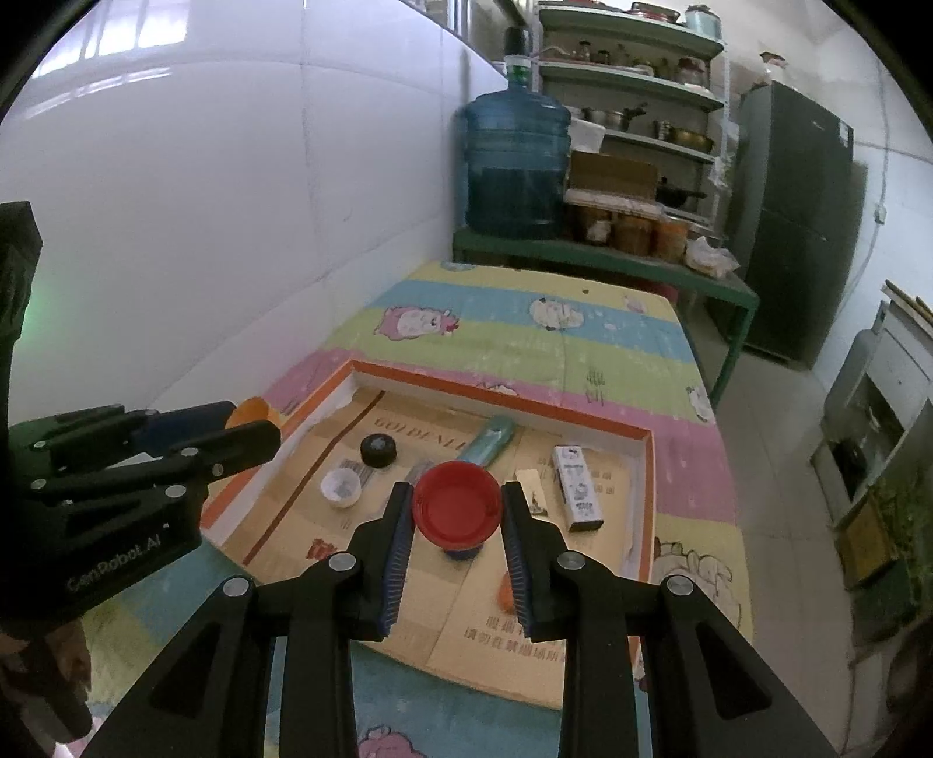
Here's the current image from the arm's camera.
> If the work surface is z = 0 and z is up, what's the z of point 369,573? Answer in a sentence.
It's 148 mm up.
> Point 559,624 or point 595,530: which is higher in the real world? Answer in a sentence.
Point 559,624 is higher.
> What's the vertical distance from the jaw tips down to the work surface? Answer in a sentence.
The tips are 118 mm up.
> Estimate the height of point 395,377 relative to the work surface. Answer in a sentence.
It's 22 mm up.
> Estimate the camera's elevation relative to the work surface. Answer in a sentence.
It's 228 mm up.
